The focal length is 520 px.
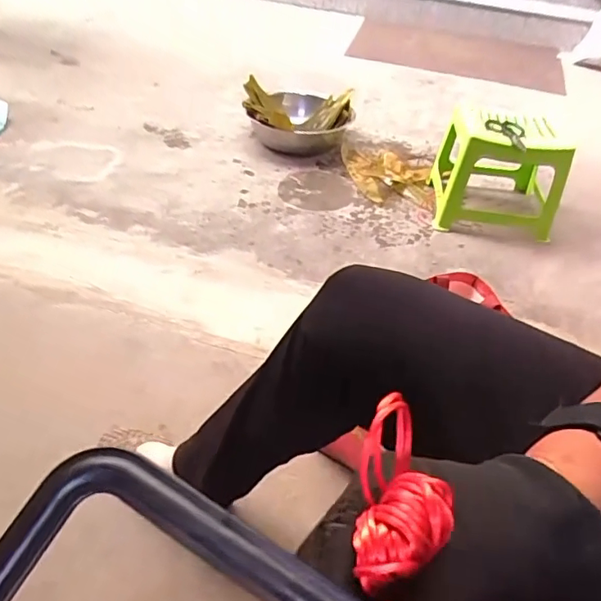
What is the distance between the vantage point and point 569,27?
2.325m

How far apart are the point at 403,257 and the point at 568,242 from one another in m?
0.505

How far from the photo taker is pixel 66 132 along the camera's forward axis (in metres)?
1.758

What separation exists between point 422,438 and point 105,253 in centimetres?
99.5

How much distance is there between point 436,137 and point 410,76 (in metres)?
0.472

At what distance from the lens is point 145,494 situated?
0.619 ft

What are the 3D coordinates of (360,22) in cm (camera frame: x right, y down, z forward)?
(28.6, -131.5, 242.7)

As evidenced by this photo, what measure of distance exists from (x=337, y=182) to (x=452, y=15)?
4.336 feet

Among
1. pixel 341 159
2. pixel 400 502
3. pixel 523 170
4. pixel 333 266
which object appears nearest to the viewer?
pixel 400 502

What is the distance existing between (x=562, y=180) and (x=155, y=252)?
3.422 feet

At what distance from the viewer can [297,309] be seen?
1.151m

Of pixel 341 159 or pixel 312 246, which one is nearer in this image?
pixel 312 246

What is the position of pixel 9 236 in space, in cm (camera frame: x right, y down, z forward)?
(-67.5, -15.0, 122.1)

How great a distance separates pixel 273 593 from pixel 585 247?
1526mm

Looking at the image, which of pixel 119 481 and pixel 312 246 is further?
pixel 312 246

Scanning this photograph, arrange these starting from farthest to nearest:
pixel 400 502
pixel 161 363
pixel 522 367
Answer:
pixel 161 363 > pixel 522 367 > pixel 400 502

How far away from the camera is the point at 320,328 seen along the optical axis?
528 millimetres

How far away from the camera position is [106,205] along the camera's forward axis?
54.23 inches

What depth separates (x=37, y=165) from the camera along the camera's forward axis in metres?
1.583

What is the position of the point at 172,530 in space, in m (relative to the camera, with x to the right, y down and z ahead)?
(-0.045, 0.081, 0.184)

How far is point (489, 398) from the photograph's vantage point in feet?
1.648

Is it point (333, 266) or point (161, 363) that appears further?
point (333, 266)

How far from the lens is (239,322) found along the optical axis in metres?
1.087
